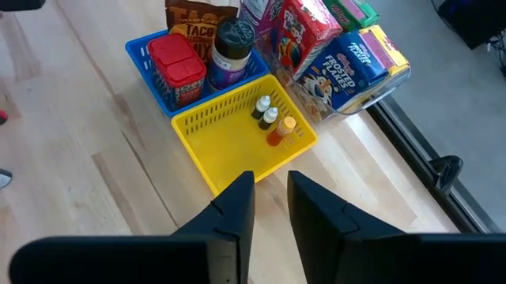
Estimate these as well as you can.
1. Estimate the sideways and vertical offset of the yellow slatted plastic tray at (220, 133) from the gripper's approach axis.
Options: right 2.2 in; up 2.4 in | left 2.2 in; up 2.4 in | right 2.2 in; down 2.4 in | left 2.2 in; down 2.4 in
left 2.2 in; down 2.4 in
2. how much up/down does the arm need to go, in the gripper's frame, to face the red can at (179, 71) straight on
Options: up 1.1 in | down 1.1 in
up 1.1 in
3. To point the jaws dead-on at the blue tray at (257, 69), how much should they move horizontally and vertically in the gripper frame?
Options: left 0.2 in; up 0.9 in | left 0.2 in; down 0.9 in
left 0.2 in; up 0.9 in
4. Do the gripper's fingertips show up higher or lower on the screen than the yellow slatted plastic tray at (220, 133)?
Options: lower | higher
lower
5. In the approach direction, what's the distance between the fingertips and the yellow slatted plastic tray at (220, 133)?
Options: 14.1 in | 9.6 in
9.6 in
